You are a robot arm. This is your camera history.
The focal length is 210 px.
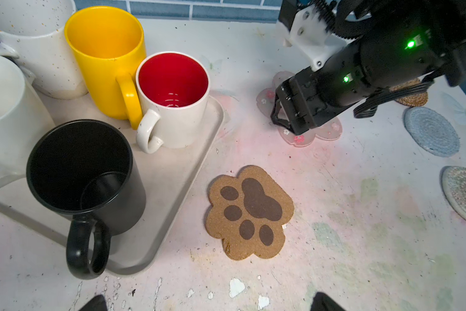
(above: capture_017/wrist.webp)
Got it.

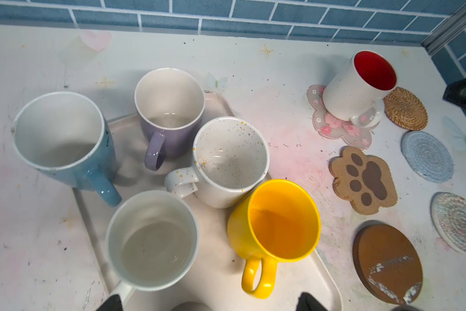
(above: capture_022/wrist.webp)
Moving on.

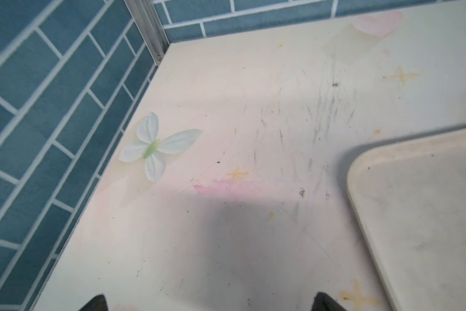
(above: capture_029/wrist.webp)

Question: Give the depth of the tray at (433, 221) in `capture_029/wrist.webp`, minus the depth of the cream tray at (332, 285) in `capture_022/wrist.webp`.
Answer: -5.5 in

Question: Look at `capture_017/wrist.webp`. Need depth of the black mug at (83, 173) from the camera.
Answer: 9.3 in

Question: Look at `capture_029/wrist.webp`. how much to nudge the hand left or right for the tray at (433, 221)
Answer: right: 6.6 in

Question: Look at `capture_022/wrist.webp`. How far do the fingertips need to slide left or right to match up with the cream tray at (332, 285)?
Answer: right: 6.9 in

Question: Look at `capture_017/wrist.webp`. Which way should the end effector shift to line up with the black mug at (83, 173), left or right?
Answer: left

